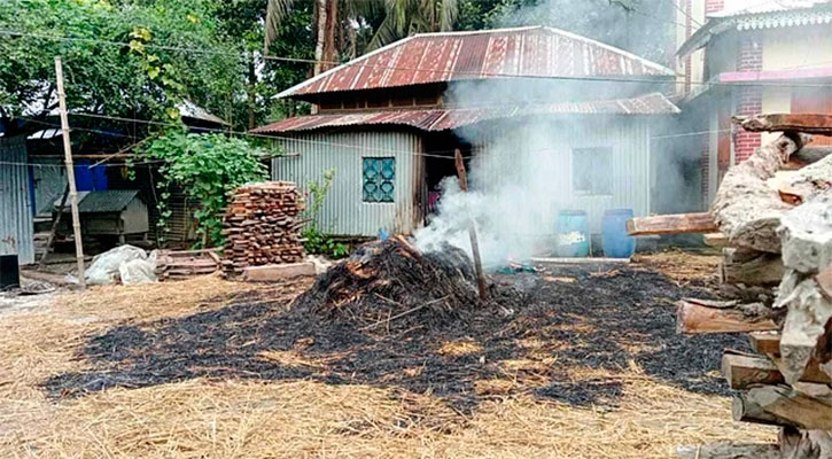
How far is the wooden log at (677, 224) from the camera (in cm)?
202.7
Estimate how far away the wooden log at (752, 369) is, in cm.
201.4
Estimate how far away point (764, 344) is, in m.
1.754
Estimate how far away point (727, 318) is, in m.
1.913
